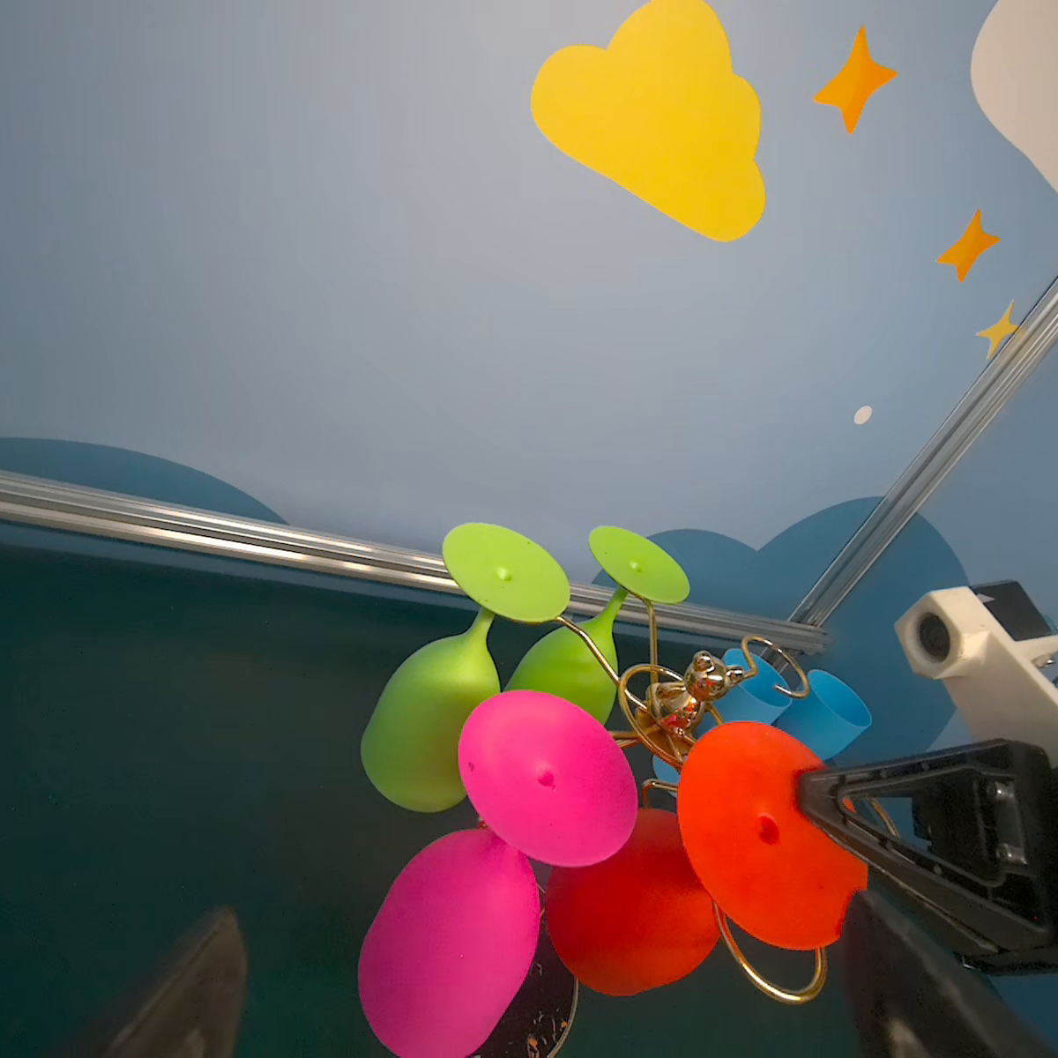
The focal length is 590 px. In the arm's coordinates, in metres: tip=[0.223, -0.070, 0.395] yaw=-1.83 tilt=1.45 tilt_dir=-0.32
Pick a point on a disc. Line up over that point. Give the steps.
Disc: pixel (781, 875)
Where the gripper would land: below the image
Gap right in the image ≈ 0.121 m
Gap up in the image ≈ 0.068 m
Image right, in the arm's axes = (cos(yaw), sin(yaw)) = (cos(-1.83), sin(-1.83)) = (-0.256, -0.967)
Image up, in the arm's axes = (-sin(yaw), cos(yaw)) = (0.967, -0.256)
Move = gap right × image right + gap up × image up = 0.121 × (-0.256, -0.967) + 0.068 × (0.967, -0.256) = (0.035, -0.134) m
Goal = tip + move = (0.223, -0.070) + (0.035, -0.134) = (0.258, -0.204) m
Length of the move = √(0.035² + (-0.134)²) = 0.138 m
Lined up already (within 0.02 m)? 0.138 ≥ 0.02, so no
